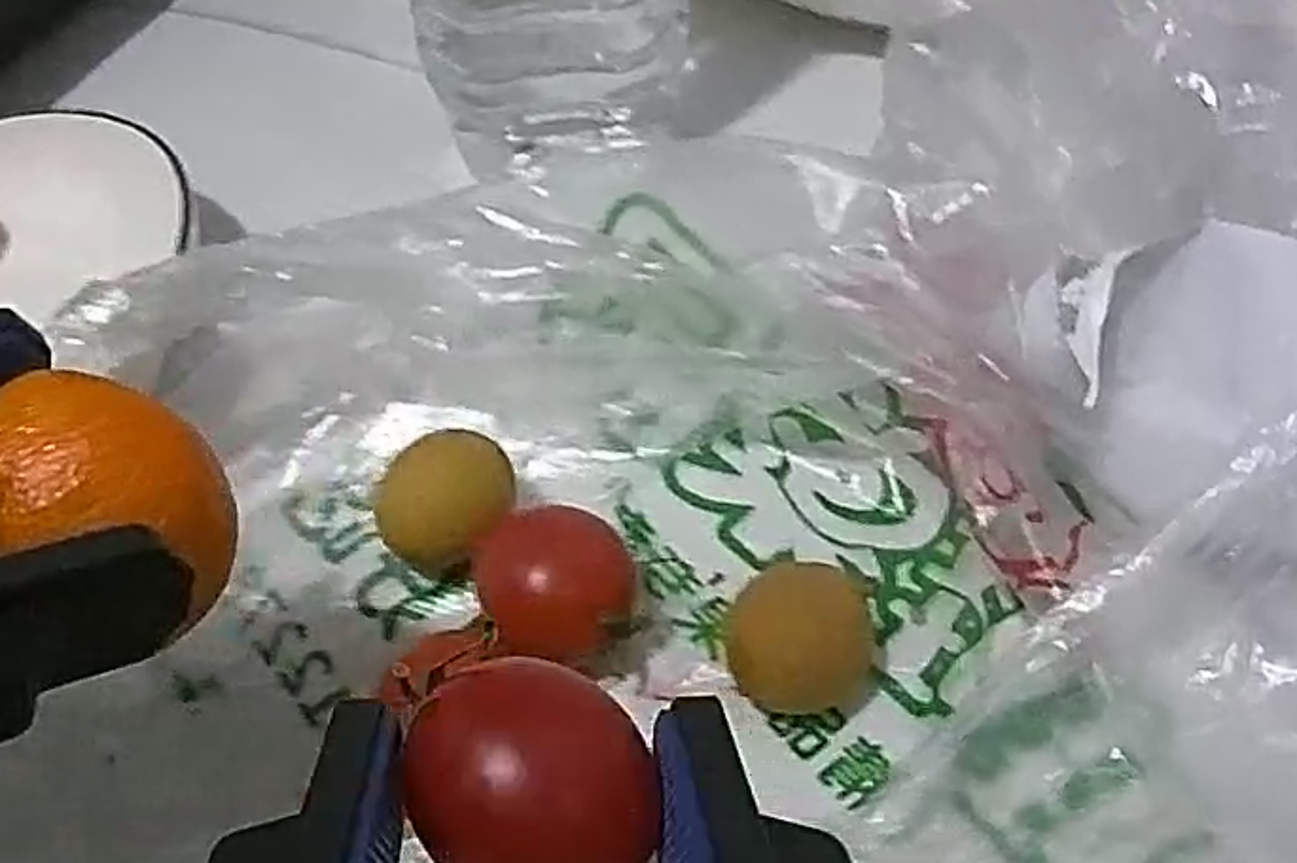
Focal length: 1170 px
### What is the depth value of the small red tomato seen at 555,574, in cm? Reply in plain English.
Roughly 19.2 centimeters from the viewpoint.

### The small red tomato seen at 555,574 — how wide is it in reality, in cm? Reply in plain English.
About 2.6 centimeters.

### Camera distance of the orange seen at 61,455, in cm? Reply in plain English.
13.4 centimeters, roughly.

